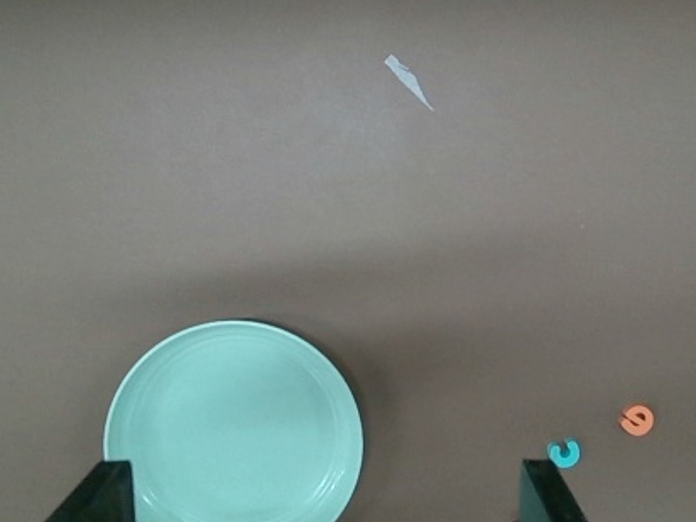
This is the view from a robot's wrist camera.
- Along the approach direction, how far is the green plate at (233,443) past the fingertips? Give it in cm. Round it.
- about 35cm
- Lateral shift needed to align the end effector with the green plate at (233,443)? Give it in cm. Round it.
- left: 10cm
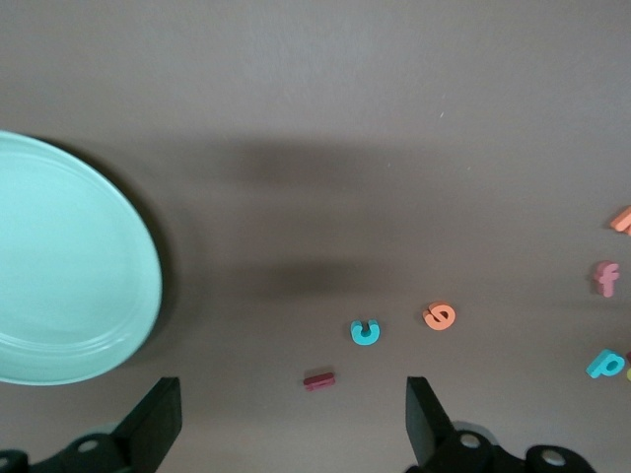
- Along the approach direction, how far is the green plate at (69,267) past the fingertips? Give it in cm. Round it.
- about 13cm
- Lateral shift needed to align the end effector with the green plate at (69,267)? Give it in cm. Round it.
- left: 18cm
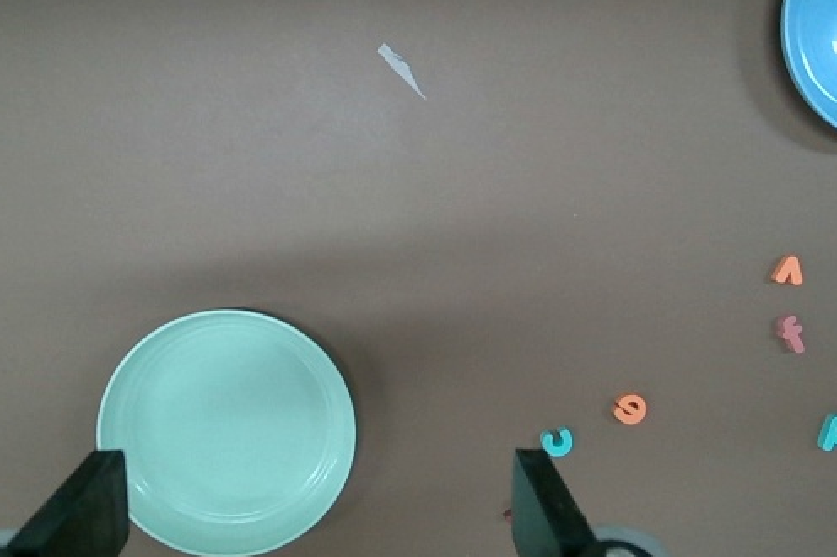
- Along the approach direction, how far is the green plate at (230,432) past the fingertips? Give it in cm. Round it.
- about 35cm
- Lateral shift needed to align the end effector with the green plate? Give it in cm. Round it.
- left: 10cm
